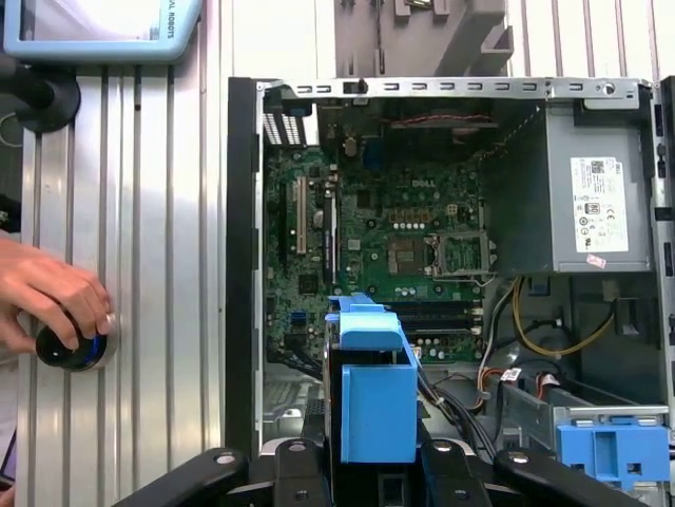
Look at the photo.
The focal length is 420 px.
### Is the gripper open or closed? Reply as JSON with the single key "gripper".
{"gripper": "closed"}

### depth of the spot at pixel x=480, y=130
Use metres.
~0.36 m.

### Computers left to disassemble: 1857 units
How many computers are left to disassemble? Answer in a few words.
1857 units

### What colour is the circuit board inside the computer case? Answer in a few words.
Green

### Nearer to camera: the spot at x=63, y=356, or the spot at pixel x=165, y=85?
The spot at x=63, y=356.

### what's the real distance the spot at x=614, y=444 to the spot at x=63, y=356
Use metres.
~0.51 m.

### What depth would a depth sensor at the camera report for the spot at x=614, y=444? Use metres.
~0.31 m.

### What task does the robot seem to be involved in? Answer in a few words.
Working on an opened desktop computer

